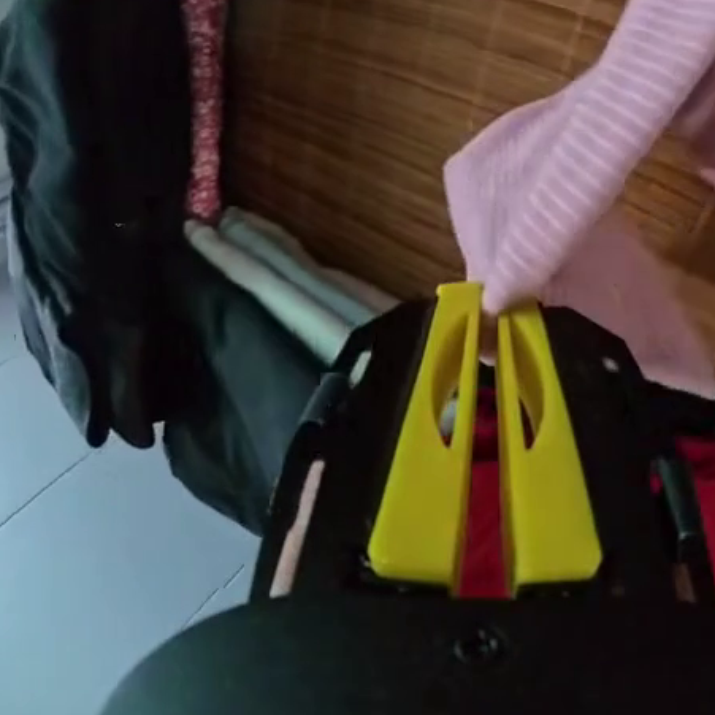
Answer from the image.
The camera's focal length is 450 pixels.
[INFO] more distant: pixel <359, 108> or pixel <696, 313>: pixel <359, 108>
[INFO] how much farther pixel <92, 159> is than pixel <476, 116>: 3.0 inches
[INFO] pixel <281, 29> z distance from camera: 17.3 inches
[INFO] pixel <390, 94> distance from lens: 15.9 inches
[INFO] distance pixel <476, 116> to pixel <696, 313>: 10.9 inches
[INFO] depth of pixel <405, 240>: 19.6 inches
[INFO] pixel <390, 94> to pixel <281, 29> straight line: 6.9 inches
